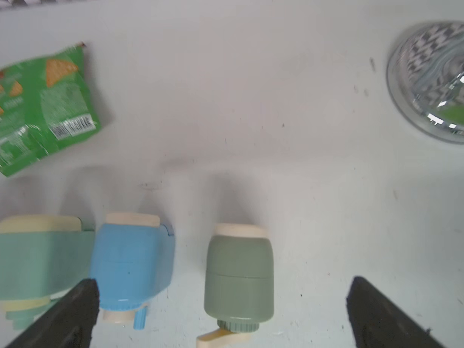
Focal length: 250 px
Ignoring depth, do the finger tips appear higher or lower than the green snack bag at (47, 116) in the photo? lower
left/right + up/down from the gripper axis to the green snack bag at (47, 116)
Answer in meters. left 0.19 metres, then down 0.02 metres
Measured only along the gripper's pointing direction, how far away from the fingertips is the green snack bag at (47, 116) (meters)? 0.21 metres
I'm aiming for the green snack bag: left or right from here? left
